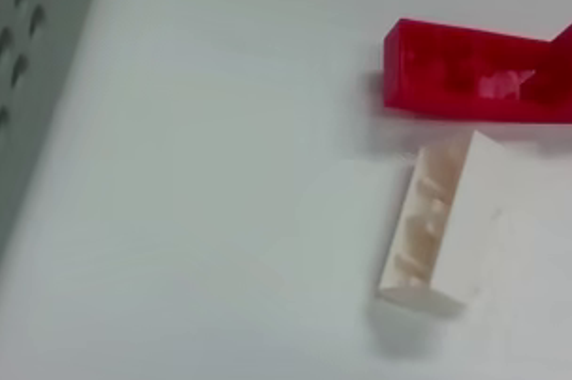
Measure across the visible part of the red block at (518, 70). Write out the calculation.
Real span ≈ 1.6 cm
Endpoints: (518, 121), (519, 38)
Span in the image = √((519 − 518)² + (121 − 38)²) = 83 px
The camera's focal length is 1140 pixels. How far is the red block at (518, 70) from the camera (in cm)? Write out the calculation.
Distance from the camera = focal length × real span ÷ span in the image = 1140 × 1.6 ÷ 83 = 22.0 cm
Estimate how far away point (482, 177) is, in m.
0.210
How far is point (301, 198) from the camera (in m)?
0.227
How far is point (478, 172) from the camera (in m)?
0.209
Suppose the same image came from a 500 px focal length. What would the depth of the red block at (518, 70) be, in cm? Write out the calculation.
Distance from the camera = focal length × real span ÷ span in the image = 500 × 1.6 ÷ 83 = 9.6 cm
